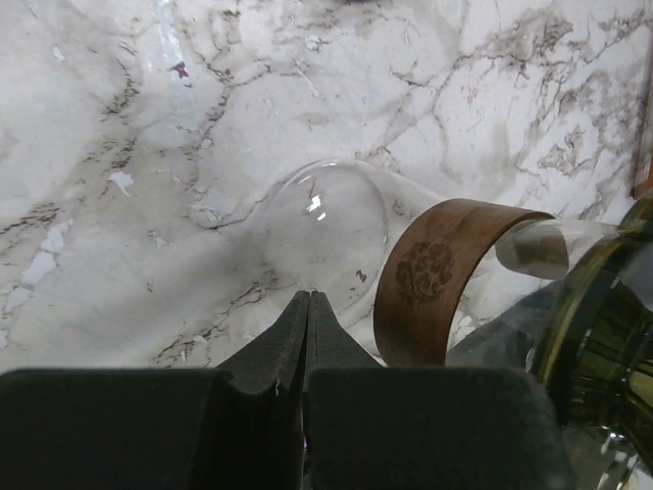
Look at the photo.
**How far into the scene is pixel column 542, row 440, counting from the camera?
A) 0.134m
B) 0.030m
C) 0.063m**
B

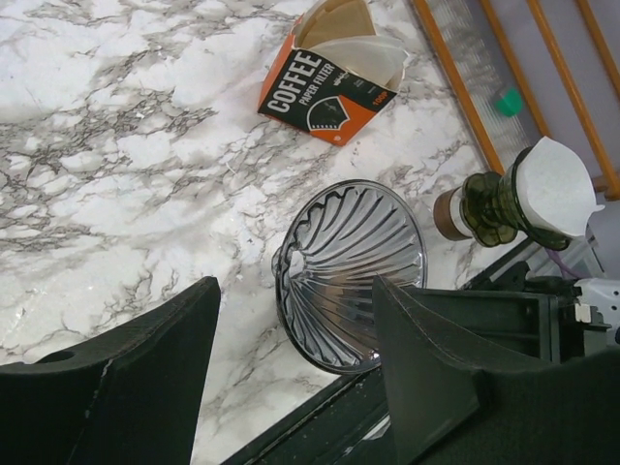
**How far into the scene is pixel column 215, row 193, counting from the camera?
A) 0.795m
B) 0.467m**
B

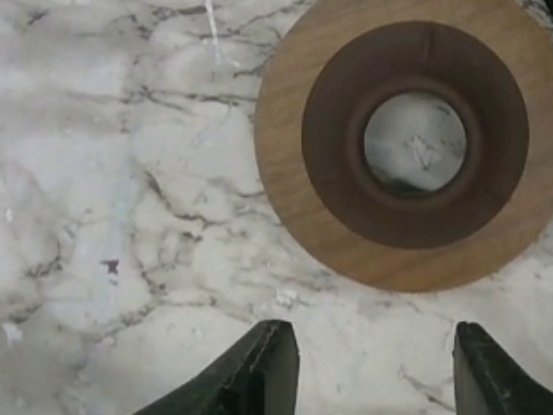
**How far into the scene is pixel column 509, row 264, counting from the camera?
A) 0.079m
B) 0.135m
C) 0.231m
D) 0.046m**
C

